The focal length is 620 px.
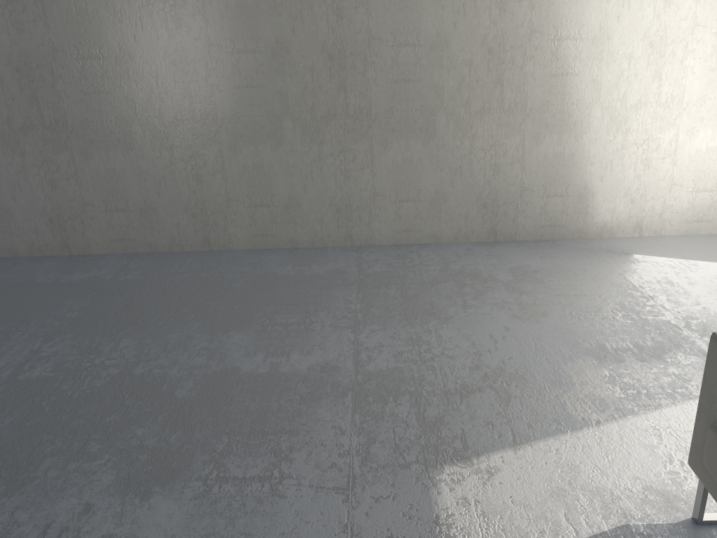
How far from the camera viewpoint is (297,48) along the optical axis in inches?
153

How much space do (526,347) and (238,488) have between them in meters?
1.48

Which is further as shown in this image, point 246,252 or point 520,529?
point 246,252

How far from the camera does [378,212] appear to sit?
168 inches

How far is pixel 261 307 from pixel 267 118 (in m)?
1.35

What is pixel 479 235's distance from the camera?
431cm

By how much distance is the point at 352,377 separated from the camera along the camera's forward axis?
268 centimetres

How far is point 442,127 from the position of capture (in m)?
4.06

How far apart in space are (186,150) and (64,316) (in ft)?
4.45

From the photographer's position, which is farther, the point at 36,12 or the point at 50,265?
the point at 50,265

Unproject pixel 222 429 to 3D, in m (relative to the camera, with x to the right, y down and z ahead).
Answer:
(-0.52, 0.61, 2.36)

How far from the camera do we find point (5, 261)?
432 centimetres

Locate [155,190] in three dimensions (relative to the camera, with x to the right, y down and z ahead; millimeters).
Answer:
(-1380, -536, 4228)

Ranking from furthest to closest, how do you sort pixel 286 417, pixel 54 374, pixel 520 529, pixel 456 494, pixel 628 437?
pixel 54 374
pixel 286 417
pixel 628 437
pixel 456 494
pixel 520 529

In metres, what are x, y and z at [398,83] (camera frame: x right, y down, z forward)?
(0.26, -1.18, 3.96)

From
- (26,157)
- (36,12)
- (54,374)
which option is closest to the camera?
(54,374)

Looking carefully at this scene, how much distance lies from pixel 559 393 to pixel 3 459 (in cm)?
212

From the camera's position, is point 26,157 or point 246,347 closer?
point 246,347

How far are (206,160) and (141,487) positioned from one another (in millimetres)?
2560

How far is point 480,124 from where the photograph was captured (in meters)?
4.05

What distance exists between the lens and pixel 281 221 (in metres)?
4.30

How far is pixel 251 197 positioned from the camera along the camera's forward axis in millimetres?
4242

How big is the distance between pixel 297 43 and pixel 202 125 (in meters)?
0.82
